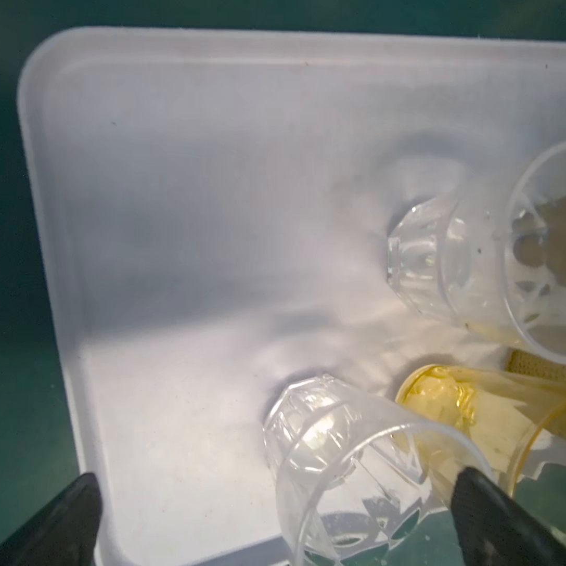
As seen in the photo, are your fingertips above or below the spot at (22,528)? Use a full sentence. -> The fingertips appear above the spot at (22,528) in the photo.
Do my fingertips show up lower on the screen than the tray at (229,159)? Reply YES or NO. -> YES.
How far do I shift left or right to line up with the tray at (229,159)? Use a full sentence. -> To line the gripper up with the tray at (229,159), it needs to move 26mm to the left.
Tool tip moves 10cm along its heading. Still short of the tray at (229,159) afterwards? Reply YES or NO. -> YES
